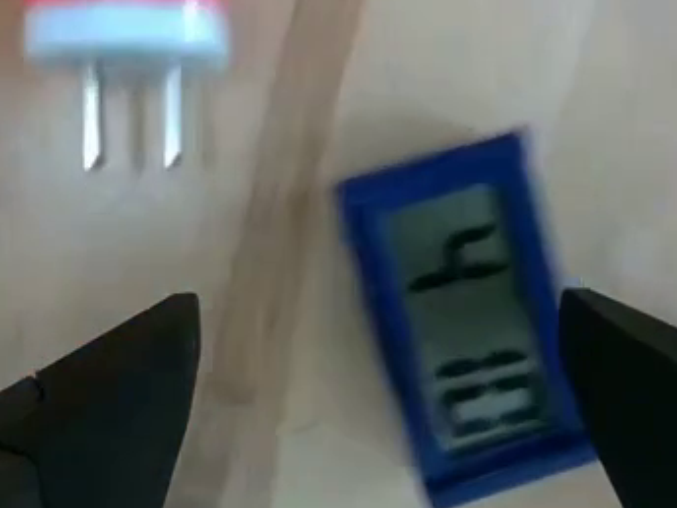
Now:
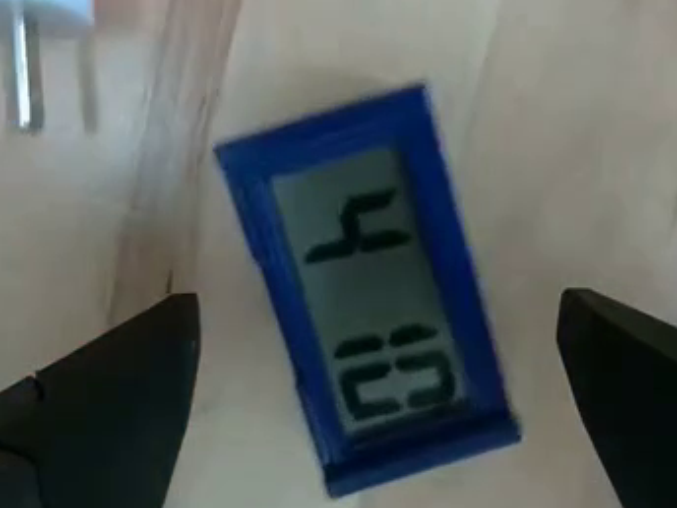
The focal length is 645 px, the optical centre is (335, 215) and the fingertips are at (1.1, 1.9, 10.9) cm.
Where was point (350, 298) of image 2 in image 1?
[449, 323]
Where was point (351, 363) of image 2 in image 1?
[449, 384]
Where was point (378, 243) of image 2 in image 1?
[476, 273]
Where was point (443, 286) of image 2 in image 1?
[531, 314]
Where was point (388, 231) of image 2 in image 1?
[485, 262]
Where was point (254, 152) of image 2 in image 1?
[372, 188]
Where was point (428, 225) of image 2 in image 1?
[520, 257]
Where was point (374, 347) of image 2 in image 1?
[469, 370]
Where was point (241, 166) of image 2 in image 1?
[358, 200]
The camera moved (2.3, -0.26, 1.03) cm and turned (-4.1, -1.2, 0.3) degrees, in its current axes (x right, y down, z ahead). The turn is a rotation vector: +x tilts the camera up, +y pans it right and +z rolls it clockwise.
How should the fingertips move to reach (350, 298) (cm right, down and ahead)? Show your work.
In image 1: (449, 323)
Lens distortion: small
With the camera's turn undone = (449, 323) rotated by (4.1, 1.2, -0.3) degrees = (462, 276)
Shift in x = 462 - 350 = 112 px
Pixels from centre = 462 - 335 = 127 px
Depth = (focal length * move right - pixels from centre * move ahead) / shift = (645 * 2.3 - 127 * 1.03) / 112 = (1483.5 - 130.81) / 112 = 1352.69 / 112 = 12.1 cm
Right of the camera = (x - centre x) * depth / focal length = (350 - 335) * 12.1 / 645 = 0.3 cm
Down from the camera = (y - centre y) * depth / focal length = (298 - 215) * 12.1 / 645 = 1.6 cm
From the fingertips = (right, down, depth) - fingertips = (0.3, 1.6, 12.1) - (1.1, 1.9, 10.9) = (-0.8, -0.3, 1.2) cm
Between the fingers? maybe
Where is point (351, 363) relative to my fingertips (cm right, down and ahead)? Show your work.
In image 1: (449, 384)
Lens distortion: small
With the camera's turn undone = (449, 384) rotated by (4.1, 1.2, -0.3) degrees = (462, 335)
Shift in x = 462 - 351 = 111 px
Pixels from centre = 462 - 335 = 127 px
Depth = (focal length * move right - pixels from centre * move ahead) / shift = (645 * 2.3 - 127 * 1.03) / 111 = (1483.5 - 130.81) / 111 = 1352.69 / 111 = 12.2 cm
Right of the camera = (x - centre x) * depth / focal length = (351 - 335) * 12.2 / 645 = 0.3 cm
Down from the camera = (y - centre y) * depth / focal length = (363 - 215) * 12.2 / 645 = 2.8 cm
From the fingertips = (right, down, depth) - fingertips = (0.3, 2.8, 12.2) - (1.1, 1.9, 10.9) = (-0.8, 0.9, 1.3) cm
Between the fingers? maybe
